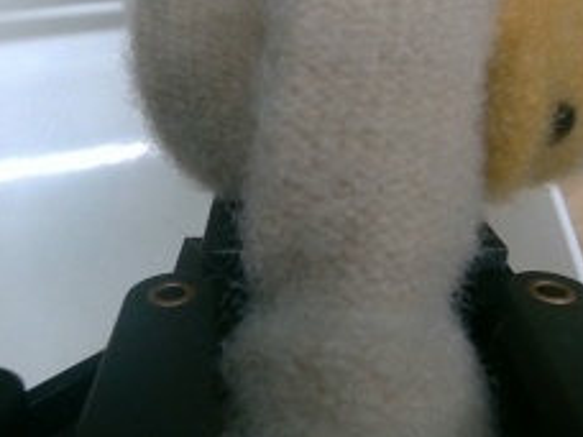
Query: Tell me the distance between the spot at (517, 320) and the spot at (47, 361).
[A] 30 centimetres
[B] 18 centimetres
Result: [B] 18 centimetres
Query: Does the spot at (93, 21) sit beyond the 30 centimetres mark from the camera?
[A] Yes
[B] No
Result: [B] No
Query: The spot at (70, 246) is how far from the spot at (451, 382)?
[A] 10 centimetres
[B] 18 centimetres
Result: [B] 18 centimetres
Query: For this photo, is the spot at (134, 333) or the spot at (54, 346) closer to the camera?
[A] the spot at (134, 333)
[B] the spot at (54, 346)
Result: [A] the spot at (134, 333)
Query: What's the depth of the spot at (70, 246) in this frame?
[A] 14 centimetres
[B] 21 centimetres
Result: [B] 21 centimetres
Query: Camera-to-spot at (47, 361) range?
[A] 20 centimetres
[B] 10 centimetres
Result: [A] 20 centimetres
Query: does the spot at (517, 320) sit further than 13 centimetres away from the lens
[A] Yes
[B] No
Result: [B] No
